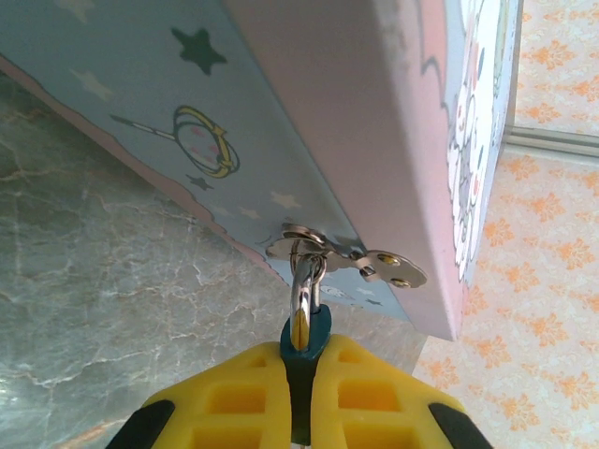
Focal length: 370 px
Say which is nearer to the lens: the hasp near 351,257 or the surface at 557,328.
the hasp near 351,257
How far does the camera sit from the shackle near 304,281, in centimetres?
9 centimetres
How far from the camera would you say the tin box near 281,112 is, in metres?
0.05 metres
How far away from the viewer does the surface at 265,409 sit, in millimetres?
63 millimetres
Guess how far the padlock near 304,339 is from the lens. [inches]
3 inches
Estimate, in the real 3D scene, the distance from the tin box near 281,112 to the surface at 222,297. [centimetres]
13 centimetres
